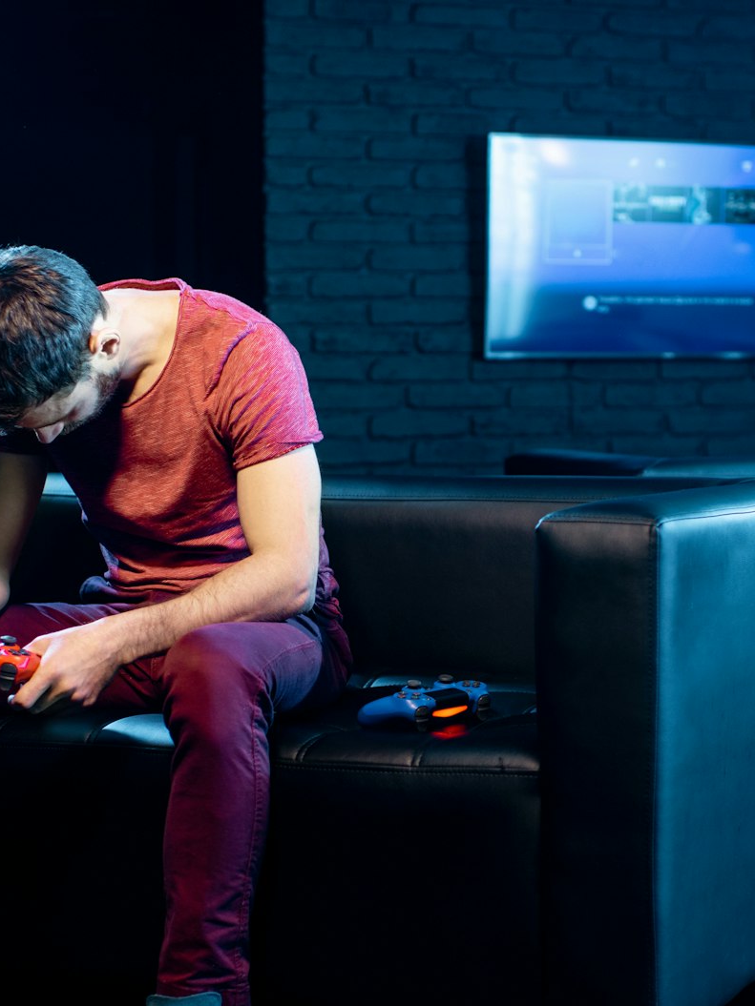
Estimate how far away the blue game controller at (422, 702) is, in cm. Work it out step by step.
Edge pixels: (358, 712), (487, 697)
Actual span ≈ 14.7 cm
Span in the image = √((487 - 358)² + (712 - 697)²) = 130 px
Focal length ≈ 1580 px
Distance = focal length × actual span / span in the image = 1580 × 14.7 / 130 = 178.7 cm
